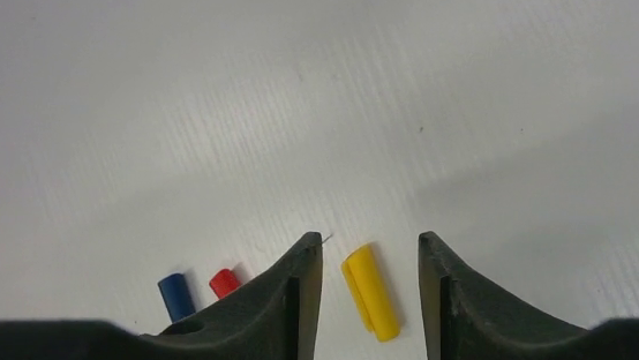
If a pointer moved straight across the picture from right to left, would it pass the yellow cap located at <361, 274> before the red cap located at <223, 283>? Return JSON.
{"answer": "yes"}
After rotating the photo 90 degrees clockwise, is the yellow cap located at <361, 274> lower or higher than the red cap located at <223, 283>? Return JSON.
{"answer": "lower"}
